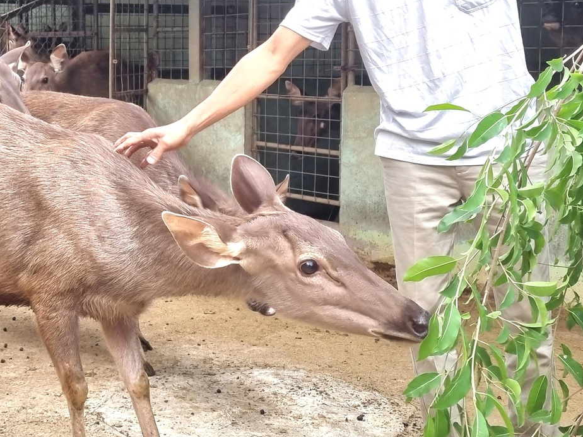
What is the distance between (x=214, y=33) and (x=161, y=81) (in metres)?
0.71

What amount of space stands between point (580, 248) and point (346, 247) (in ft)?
2.90

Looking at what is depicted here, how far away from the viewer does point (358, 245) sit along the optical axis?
24.8ft

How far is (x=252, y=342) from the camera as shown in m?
5.79

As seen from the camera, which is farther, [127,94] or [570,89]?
[127,94]

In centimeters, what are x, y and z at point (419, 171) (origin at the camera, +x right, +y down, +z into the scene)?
(45, -17, 346)

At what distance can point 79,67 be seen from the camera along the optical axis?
398 inches

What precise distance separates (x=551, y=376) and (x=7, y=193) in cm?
207

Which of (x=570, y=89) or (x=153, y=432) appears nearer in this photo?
(x=570, y=89)

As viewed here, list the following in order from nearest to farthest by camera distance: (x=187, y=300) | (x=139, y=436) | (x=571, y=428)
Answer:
(x=571, y=428), (x=139, y=436), (x=187, y=300)

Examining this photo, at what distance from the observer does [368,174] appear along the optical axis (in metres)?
7.43

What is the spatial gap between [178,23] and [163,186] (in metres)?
8.54

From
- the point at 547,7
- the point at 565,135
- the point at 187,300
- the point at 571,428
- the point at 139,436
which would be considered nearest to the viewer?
the point at 565,135

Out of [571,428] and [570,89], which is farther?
[571,428]

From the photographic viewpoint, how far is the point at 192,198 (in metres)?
3.65

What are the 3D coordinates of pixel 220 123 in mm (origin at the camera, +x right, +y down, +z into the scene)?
(-649, -870, 8548)

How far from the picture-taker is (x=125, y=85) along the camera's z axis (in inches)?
414

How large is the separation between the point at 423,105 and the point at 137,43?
9.21 m

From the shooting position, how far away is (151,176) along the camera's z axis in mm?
4842

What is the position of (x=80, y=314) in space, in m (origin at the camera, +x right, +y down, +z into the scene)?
(-0.81, 0.37, 3.56)

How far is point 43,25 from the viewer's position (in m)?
12.0

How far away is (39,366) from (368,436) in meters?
1.88

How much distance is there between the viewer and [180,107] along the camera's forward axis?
8825 mm
